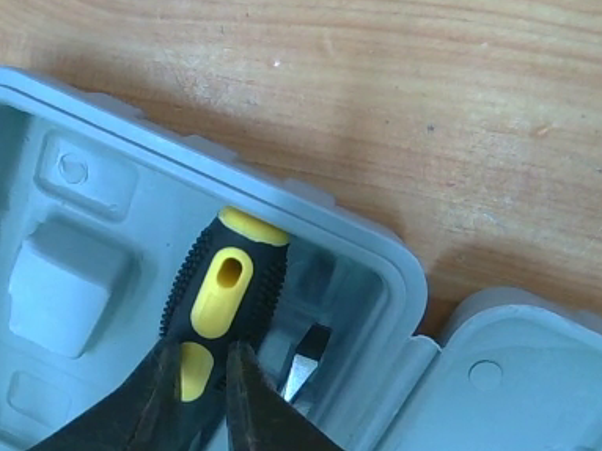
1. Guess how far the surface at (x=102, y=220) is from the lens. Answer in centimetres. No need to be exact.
16 centimetres
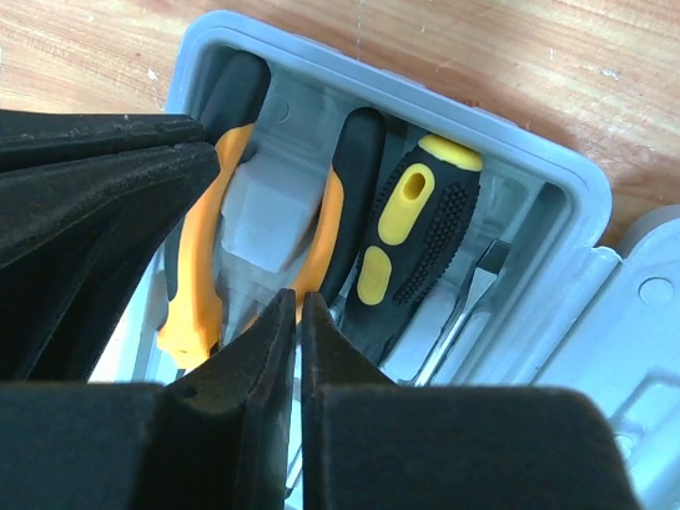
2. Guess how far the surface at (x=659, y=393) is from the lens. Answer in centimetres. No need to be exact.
14 centimetres
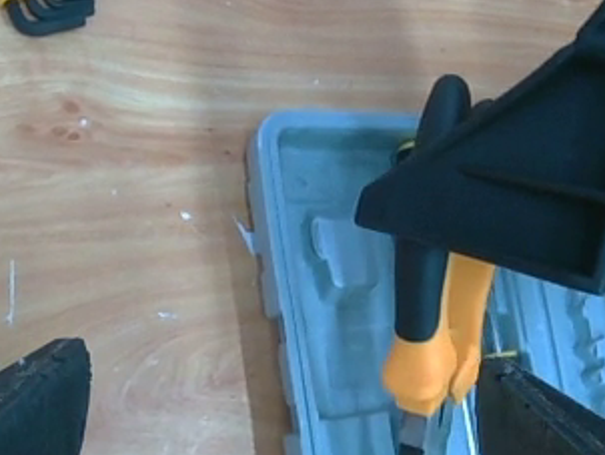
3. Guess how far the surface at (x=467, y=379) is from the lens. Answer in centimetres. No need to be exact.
26 centimetres
